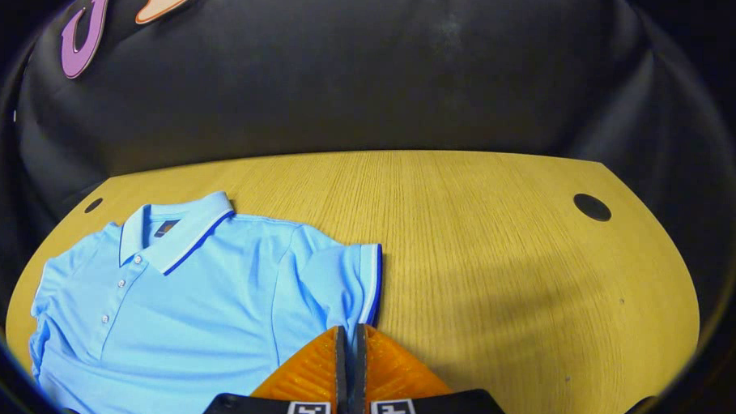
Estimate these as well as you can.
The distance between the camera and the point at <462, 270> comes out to 19.4 cm.
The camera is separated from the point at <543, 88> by 28.0 cm.
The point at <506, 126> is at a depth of 33.5 cm.
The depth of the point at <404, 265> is 20.3 cm.
